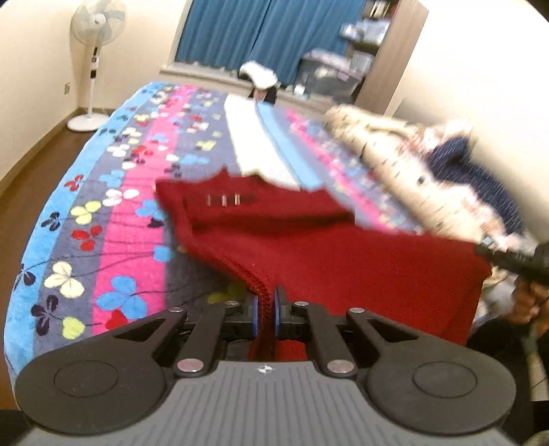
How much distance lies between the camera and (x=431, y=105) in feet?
5.830

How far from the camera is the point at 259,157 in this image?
85.4cm

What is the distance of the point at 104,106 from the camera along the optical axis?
166.1 centimetres

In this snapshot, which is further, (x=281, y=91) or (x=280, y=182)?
(x=281, y=91)

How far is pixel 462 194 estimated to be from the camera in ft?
3.364

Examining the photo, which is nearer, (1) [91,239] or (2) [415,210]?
(1) [91,239]

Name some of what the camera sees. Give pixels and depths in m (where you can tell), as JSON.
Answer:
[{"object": "standing fan", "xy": [96, 41], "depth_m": 1.122}, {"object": "navy garment", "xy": [480, 178], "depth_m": 1.110}, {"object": "cream patterned quilt", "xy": [405, 164], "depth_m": 1.094}, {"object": "flowered blanket", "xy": [130, 213], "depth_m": 0.440}, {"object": "dark red knit sweater", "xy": [343, 260]}]

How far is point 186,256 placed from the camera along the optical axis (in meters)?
0.412

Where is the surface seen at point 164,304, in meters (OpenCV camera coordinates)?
(-0.146, 0.106, 0.332)

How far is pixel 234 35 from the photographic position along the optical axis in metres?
2.070

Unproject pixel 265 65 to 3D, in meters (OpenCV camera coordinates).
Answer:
(-0.020, -1.771, 2.352)

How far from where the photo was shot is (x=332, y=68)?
2.029 metres

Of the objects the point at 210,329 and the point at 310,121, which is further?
the point at 310,121

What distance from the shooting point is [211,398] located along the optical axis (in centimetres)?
4.9

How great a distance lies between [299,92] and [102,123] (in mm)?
1821

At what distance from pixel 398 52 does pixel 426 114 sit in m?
0.887

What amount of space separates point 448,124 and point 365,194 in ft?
3.759

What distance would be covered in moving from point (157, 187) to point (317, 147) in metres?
0.954
